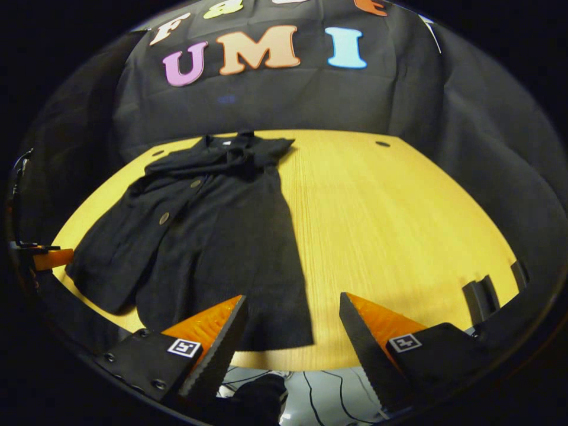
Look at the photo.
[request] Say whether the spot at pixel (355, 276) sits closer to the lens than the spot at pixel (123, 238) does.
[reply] Yes
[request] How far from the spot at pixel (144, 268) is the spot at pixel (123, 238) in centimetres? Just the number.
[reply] 10.4
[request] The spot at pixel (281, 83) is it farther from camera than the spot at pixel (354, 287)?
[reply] Yes
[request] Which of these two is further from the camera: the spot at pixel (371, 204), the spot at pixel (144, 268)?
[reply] spot at pixel (371, 204)
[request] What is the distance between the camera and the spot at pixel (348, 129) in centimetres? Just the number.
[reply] 79.5
